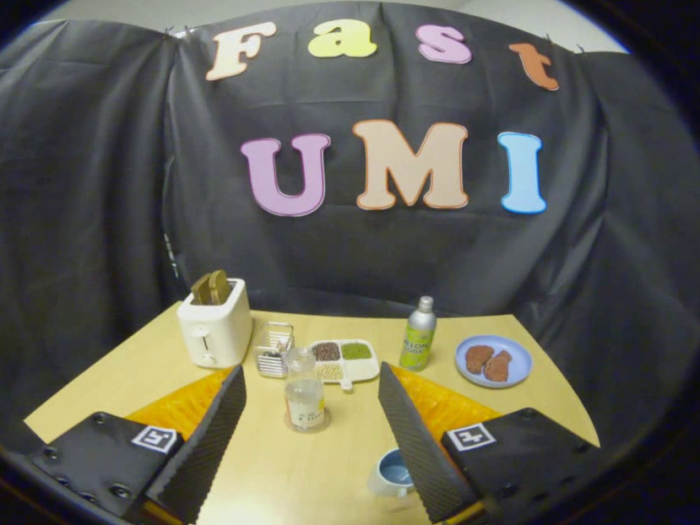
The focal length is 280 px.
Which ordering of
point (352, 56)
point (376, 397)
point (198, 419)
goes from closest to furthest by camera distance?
point (198, 419), point (376, 397), point (352, 56)

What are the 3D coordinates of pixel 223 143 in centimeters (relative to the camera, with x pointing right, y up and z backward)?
(-43.3, 48.2, -81.4)

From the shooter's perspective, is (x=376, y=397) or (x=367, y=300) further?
(x=367, y=300)

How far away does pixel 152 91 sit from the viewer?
62.0 cm

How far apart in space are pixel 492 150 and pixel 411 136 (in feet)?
0.950

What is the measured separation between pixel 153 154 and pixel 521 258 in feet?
4.482

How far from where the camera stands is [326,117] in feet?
2.548

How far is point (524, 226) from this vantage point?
841mm

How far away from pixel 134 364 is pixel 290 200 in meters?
0.735

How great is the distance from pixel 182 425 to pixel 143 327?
856 mm

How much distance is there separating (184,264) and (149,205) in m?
0.304

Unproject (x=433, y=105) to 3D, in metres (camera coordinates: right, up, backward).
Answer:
(0.291, 0.591, -0.745)

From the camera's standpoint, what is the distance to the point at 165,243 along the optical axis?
86.3 centimetres

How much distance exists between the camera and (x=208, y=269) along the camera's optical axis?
37.18 inches

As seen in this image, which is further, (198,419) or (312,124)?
(312,124)

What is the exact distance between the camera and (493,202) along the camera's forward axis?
2.736 ft

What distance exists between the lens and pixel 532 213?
0.824 meters

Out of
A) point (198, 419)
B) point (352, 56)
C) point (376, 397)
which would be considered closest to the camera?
point (198, 419)

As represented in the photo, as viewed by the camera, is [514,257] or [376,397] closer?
[376,397]

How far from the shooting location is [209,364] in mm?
512

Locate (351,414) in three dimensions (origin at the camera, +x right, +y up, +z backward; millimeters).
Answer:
(10, -318, -437)

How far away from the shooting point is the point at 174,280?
36.17 inches

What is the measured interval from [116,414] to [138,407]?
0.057 metres
